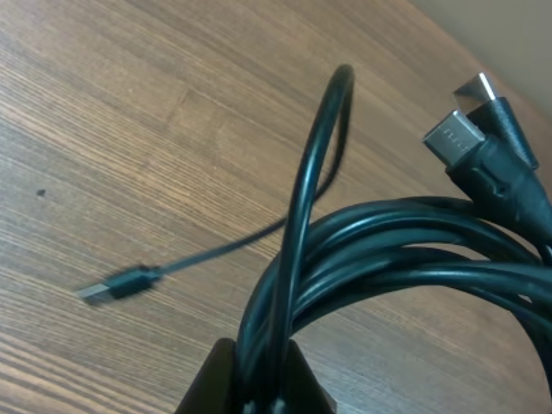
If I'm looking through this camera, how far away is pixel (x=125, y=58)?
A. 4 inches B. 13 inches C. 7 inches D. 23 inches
B.
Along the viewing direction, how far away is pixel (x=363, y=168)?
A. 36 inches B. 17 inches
B.
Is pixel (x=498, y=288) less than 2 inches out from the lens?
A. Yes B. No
B.
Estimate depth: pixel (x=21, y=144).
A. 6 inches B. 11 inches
B.
